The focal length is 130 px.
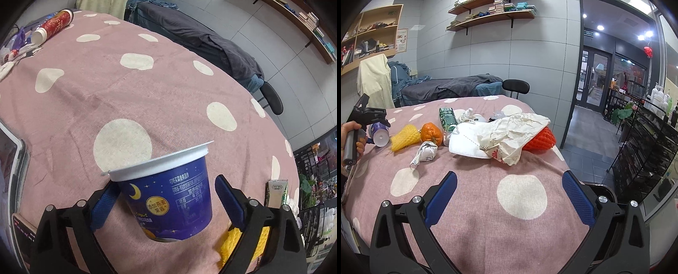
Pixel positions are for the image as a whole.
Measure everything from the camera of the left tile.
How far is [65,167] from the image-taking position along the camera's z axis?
0.10 m

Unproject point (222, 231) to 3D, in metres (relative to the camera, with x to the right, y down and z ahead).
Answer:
(0.069, 0.118, 0.128)

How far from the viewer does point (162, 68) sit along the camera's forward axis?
23.5 centimetres

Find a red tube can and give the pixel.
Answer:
(56,25)

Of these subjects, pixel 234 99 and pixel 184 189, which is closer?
pixel 184 189

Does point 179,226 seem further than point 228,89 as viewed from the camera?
No

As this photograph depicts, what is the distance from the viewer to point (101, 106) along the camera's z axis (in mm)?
150

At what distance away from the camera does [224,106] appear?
24.5 centimetres

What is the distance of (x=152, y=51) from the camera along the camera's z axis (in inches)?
10.09

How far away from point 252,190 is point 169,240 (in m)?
0.17

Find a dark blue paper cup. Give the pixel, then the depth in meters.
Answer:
(168,197), 0.075 meters

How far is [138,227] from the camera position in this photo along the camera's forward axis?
10.8cm

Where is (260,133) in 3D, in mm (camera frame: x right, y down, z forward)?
(215, -20, 255)

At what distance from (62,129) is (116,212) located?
118 mm

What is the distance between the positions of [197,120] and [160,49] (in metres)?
0.23

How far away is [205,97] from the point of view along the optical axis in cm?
23.7

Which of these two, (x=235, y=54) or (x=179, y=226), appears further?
(x=235, y=54)

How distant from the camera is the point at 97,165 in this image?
0.397ft

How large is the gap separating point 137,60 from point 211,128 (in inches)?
7.74
